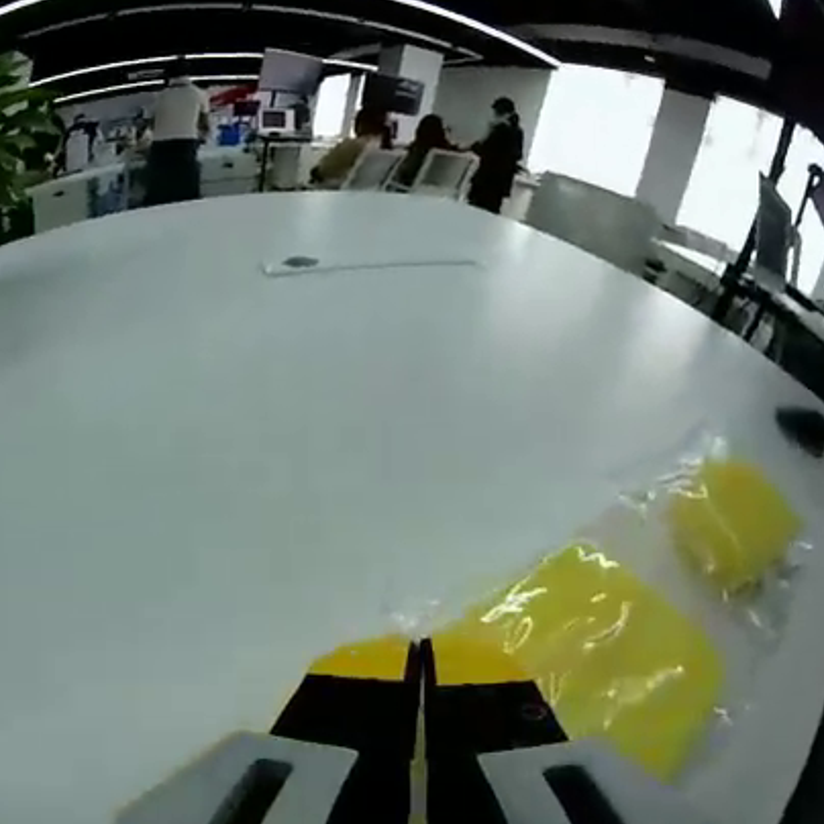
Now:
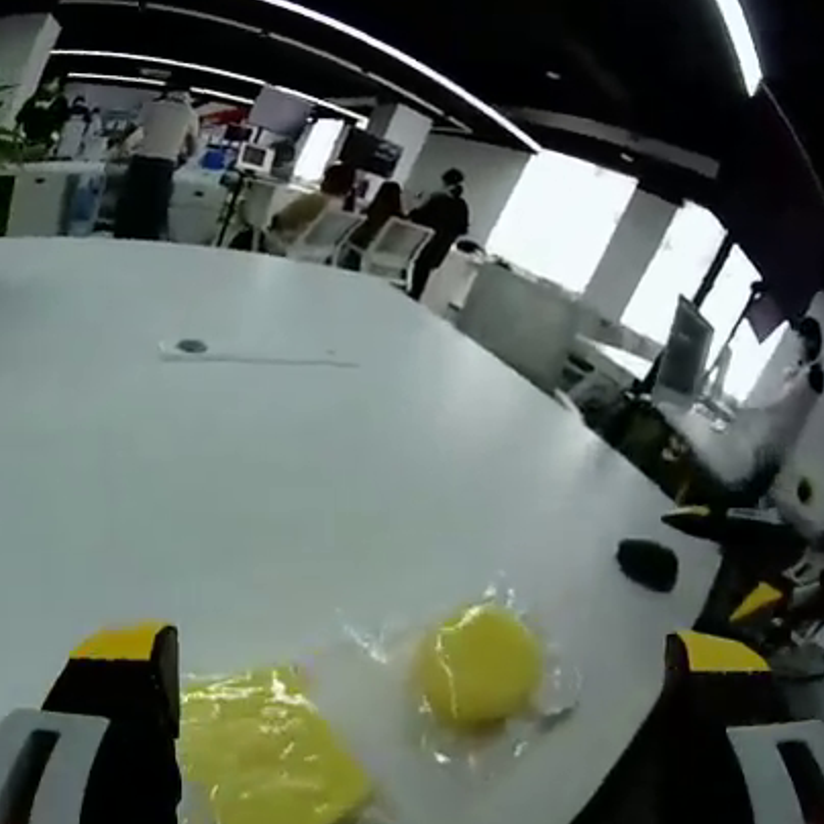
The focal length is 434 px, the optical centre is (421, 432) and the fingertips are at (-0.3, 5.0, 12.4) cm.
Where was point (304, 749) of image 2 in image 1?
[660, 630]
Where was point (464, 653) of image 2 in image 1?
[735, 499]
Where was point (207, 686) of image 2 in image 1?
[500, 600]
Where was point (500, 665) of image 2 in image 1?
[766, 508]
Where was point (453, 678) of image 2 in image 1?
[732, 529]
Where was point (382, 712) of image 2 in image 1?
[676, 578]
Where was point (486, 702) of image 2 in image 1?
[765, 551]
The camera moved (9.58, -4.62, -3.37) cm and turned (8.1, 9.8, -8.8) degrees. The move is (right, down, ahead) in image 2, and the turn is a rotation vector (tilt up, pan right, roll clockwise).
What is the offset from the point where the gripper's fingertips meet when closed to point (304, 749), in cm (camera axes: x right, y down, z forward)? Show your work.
Same point in image 1: (660, 630)
Lens distortion: too large to triangulate
Estimated depth ≈ 14.7 cm
Right of the camera ≈ -5.1 cm
Down from the camera ≈ 13.9 cm
From the fingertips = (right, down, depth) - fingertips = (-5.1, 13.9, 14.7) - (-0.3, 5.0, 12.4) = (-4.8, 8.9, 2.3) cm
Would closing now pinch that exact spot? no
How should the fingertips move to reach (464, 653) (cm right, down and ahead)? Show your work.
Same point in image 1: (735, 499)
Lens distortion: too large to triangulate
Estimated depth ≈ 23.2 cm
Right of the camera ≈ 2.5 cm
Down from the camera ≈ 13.1 cm
From the fingertips = (right, down, depth) - fingertips = (2.5, 13.1, 23.2) - (-0.3, 5.0, 12.4) = (2.8, 8.1, 10.8) cm
Would closing now pinch that exact spot? no
